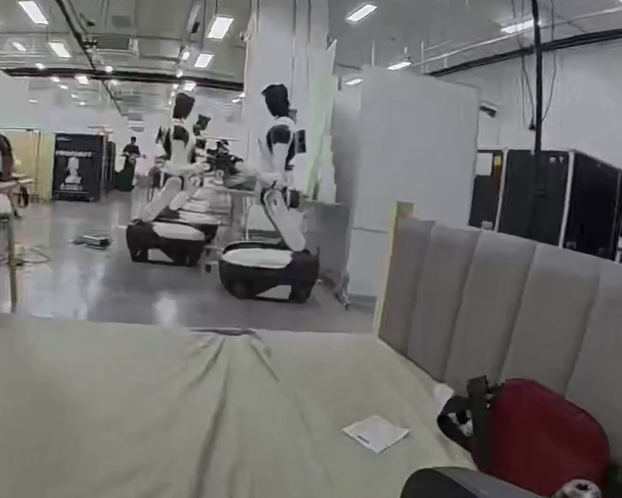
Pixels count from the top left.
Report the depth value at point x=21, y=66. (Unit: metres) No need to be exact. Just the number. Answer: 6.0
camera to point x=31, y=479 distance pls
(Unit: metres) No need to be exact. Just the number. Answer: 0.4
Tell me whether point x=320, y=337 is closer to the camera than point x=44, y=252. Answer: Yes.
